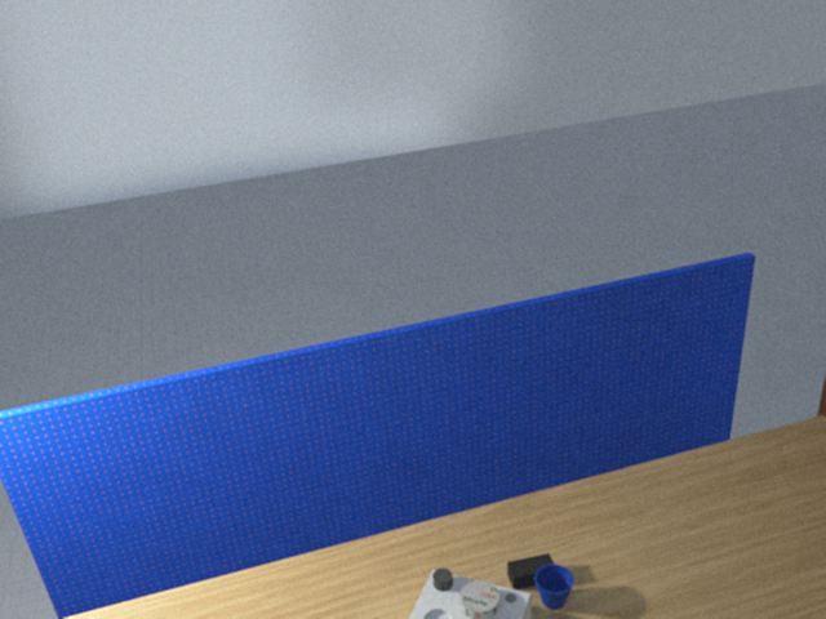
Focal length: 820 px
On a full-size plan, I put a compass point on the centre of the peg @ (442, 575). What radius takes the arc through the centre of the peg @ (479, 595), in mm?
63 mm
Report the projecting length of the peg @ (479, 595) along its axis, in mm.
16 mm
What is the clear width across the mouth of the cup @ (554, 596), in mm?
50 mm
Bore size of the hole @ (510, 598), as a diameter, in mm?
17 mm
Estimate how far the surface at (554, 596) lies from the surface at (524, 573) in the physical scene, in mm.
66 mm
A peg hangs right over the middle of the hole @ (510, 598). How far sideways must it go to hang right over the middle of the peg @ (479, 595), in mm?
43 mm
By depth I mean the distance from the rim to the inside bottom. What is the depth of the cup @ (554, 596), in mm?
37 mm
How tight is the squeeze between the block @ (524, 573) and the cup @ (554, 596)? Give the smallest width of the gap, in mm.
8 mm
